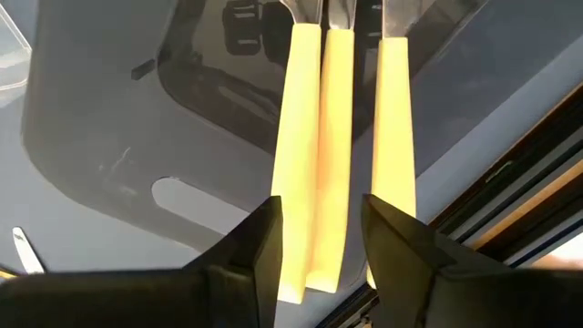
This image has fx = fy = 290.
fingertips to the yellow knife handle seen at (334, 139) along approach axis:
1.0 cm
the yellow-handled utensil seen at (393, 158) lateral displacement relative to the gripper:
Right: 2.9 cm
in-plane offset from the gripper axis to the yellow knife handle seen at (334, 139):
Right: 0.6 cm; up: 2.6 cm
